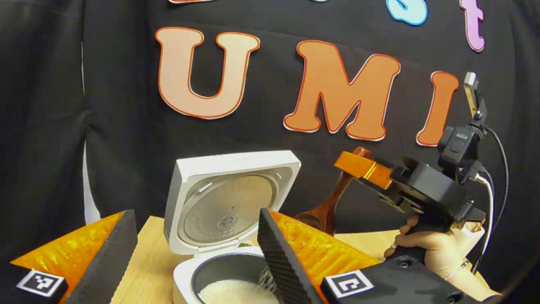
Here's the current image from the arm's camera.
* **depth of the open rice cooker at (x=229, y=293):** 497 mm
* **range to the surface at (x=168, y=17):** 698 mm
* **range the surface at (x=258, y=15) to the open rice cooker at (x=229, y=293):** 855 mm
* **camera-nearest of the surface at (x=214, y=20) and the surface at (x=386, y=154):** the surface at (x=214, y=20)
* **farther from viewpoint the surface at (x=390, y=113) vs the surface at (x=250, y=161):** the surface at (x=390, y=113)
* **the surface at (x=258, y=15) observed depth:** 710 mm
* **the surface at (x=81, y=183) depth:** 836 mm
